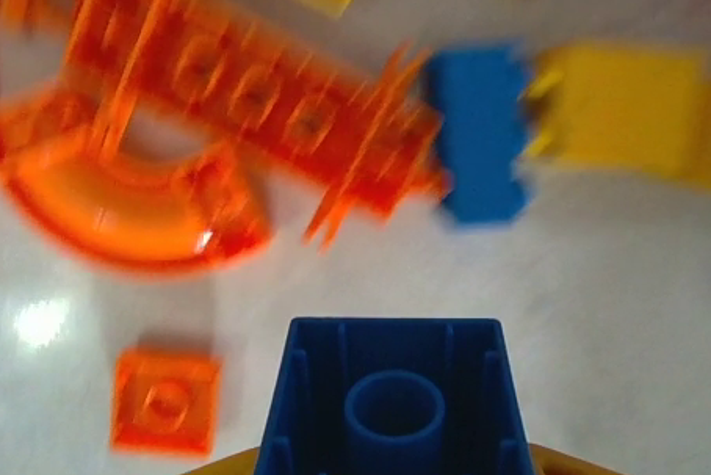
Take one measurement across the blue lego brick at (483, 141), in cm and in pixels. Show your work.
Real size ≈ 4.6 cm
Opposite edges: (476, 47), (490, 222)
Apparent size = √((490 - 476)² + (222 - 47)²) = 176 px
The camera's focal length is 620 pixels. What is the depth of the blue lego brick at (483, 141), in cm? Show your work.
Depth = focal length × real size / apparent size = 620 × 4.6 / 176 = 16.2 cm
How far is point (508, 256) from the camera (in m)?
0.205
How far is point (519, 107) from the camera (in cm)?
16.4
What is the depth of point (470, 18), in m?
0.187
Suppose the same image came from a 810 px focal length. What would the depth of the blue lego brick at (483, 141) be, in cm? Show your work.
Depth = focal length × real size / apparent size = 810 × 4.6 / 176 = 21.2 cm
